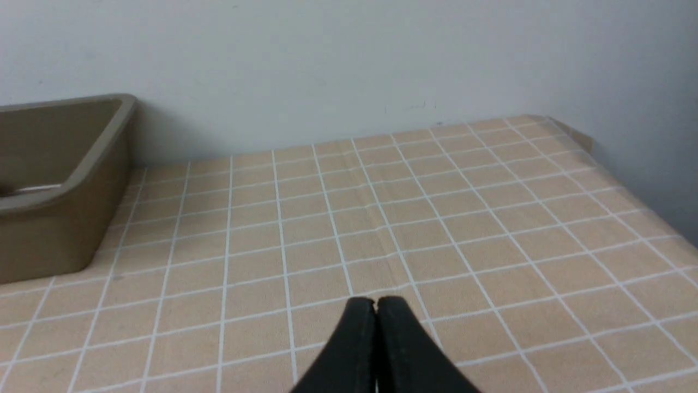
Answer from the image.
Which of the two, the spot at pixel 164,292 or the spot at pixel 73,27, is further from the camera? Reply in plain English. -> The farther one is the spot at pixel 73,27.
Which is closer: the spot at pixel 124,32, the spot at pixel 151,278? Reply in plain English. -> I'd say the spot at pixel 151,278.
Estimate, in the real 3D scene, the distance from the spot at pixel 124,32 to the spot at pixel 186,267. [millimetres] Reply in plain English. -> My estimate is 261 mm.
What distance is the spot at pixel 363,244 from the camera at? [millimetres] Reply in plain English. -> Somewhere near 423 mm.
What is the distance between the camera and the spot at pixel 651,301? [millimetres] Reply in plain English. -> Looks like 344 mm.
Estimate the camera's range to the spot at pixel 186,267. [millimetres] Reply in plain English. -> The spot at pixel 186,267 sits about 415 mm away.
